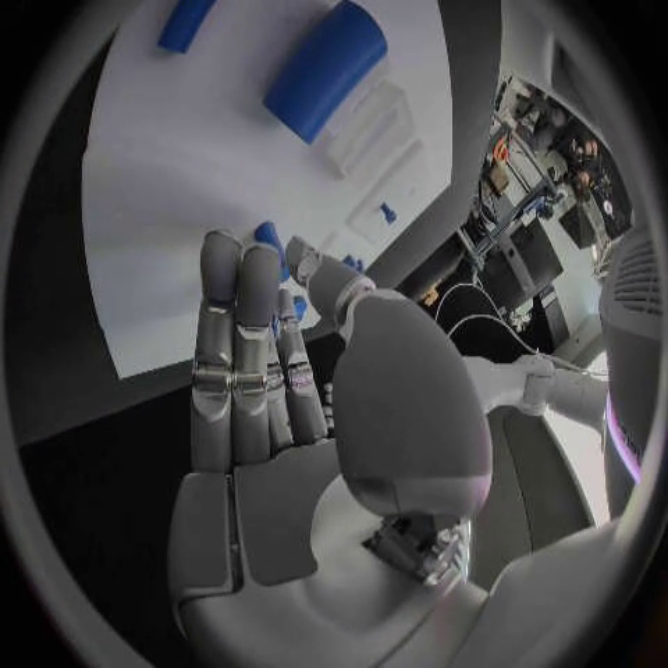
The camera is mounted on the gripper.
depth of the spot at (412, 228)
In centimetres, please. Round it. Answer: Estimated at 33 centimetres.
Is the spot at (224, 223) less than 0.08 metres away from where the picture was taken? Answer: No
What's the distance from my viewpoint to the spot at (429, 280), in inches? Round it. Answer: That's 50 inches.
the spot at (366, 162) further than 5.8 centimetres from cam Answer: Yes
